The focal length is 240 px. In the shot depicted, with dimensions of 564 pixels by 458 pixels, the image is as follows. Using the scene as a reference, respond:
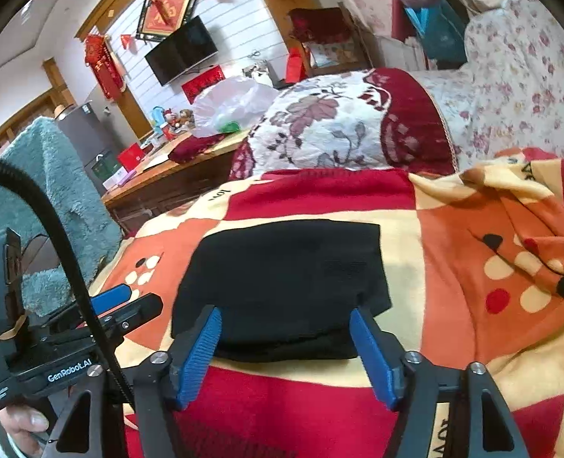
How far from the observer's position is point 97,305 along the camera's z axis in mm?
171

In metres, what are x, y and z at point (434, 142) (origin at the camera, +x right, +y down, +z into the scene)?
(0.288, -0.172, 0.365)

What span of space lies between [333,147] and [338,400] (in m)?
0.437

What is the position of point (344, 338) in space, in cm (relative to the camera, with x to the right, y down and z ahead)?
(4.8, 8.3, 16.3)

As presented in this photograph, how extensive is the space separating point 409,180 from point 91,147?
3.196 m

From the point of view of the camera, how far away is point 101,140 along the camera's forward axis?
2215 mm

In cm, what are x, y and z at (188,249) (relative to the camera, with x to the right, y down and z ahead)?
(-15.6, 3.2, 37.4)

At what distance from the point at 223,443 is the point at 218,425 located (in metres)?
0.022

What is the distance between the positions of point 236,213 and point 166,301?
7.61 inches

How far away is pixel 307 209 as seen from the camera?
371 millimetres

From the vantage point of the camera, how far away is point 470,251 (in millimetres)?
218

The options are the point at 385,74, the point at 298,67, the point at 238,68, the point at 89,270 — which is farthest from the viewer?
the point at 238,68

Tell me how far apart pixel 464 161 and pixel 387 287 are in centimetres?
37.2

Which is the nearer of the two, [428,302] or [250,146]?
[428,302]

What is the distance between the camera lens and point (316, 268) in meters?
0.213

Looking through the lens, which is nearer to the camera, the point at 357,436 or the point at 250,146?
the point at 357,436

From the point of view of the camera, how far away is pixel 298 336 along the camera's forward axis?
0.166 metres

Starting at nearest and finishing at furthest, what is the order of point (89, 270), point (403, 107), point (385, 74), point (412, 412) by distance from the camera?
1. point (412, 412)
2. point (403, 107)
3. point (89, 270)
4. point (385, 74)

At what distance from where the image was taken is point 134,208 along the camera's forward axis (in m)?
1.204

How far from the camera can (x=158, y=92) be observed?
6.520ft

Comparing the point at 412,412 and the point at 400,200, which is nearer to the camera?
the point at 412,412

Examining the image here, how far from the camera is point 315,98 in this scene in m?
0.521

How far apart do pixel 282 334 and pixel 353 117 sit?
0.434m
